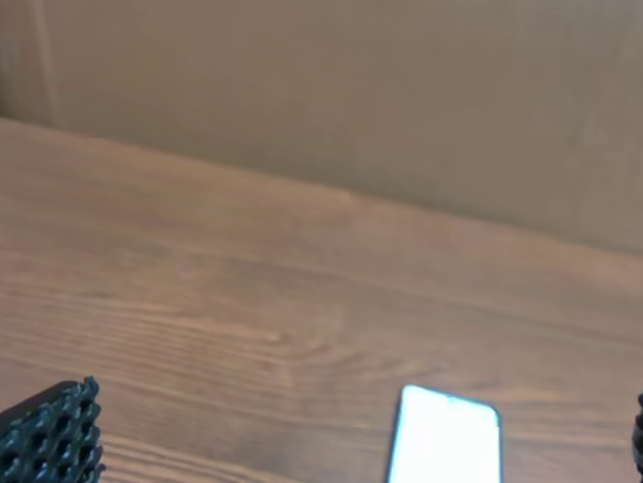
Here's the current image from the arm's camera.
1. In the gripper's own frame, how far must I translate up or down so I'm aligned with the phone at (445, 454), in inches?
9.0 in down
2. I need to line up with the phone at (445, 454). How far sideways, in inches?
2.6 in right
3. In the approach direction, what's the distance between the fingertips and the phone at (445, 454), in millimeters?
186 mm
